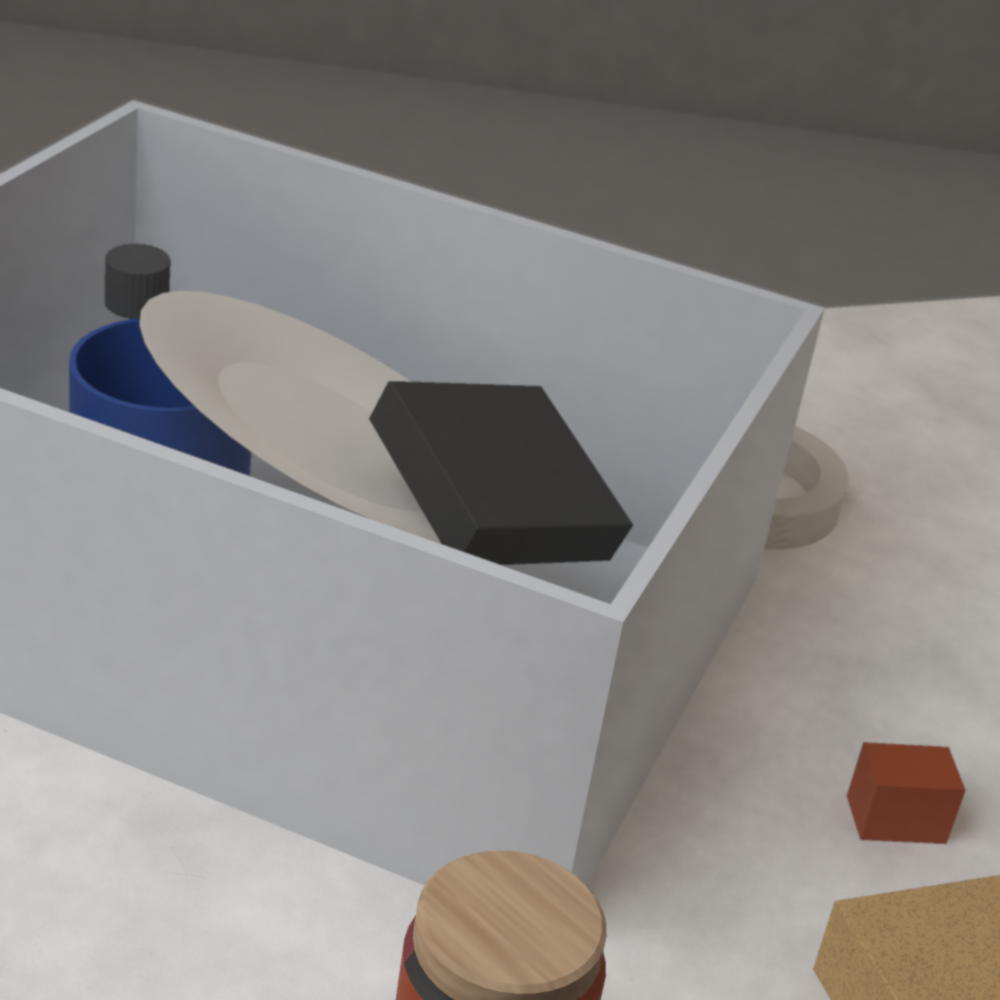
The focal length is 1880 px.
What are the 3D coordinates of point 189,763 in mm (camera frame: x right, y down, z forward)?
(-137, 117, 831)

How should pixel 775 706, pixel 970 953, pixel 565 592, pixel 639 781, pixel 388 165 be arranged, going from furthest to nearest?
pixel 388 165 > pixel 775 706 > pixel 639 781 > pixel 970 953 > pixel 565 592

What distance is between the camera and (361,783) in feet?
2.60

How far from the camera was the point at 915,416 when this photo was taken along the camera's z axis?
3.957 feet

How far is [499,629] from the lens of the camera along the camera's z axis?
2.375 feet

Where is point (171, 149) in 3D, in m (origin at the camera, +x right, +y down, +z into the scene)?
(-0.181, -0.193, 1.037)

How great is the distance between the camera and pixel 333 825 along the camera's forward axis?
81.3cm

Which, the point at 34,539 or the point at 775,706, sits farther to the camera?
the point at 775,706

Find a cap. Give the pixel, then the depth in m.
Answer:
(135, 278), 0.940 m

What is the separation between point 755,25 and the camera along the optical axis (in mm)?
3181

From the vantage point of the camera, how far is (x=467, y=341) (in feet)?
3.35

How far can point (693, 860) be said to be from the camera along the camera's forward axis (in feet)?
2.77

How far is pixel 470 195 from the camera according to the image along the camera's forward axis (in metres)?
2.88

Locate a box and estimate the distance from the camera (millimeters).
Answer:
[499,472], 834 millimeters

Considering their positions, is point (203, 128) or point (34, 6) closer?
point (203, 128)

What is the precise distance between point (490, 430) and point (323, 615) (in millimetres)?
142

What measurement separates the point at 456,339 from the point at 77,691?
302 millimetres

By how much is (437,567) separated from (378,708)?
8.1cm

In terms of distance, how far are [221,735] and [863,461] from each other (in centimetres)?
49.7
